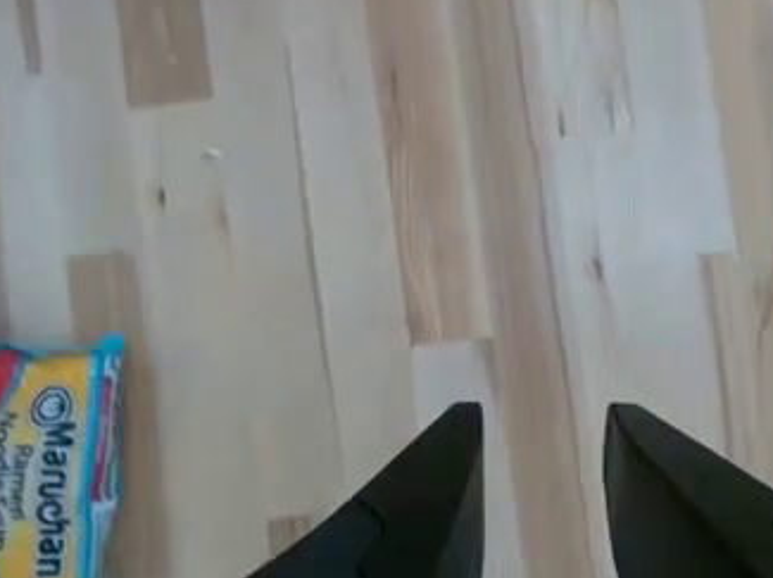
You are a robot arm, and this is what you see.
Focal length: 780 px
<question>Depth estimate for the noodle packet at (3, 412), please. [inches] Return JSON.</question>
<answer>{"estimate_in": 14.7}</answer>
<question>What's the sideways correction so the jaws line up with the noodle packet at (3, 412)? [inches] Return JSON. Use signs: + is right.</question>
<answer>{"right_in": -9.5}</answer>
